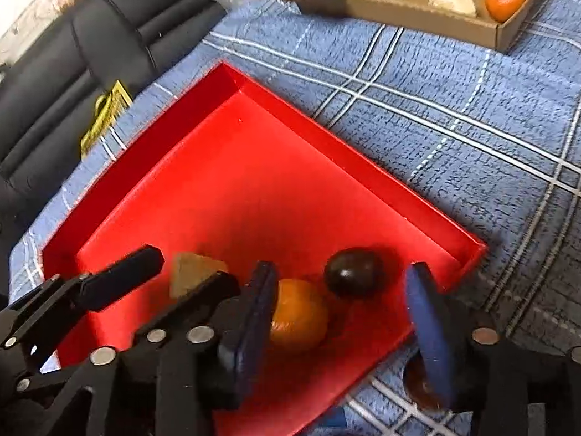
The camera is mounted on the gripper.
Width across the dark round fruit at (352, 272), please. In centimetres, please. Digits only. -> 2.7
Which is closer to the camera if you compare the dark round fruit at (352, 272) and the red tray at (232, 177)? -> dark round fruit
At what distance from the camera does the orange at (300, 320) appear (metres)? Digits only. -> 0.137
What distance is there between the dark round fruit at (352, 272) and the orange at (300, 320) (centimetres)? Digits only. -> 3.1
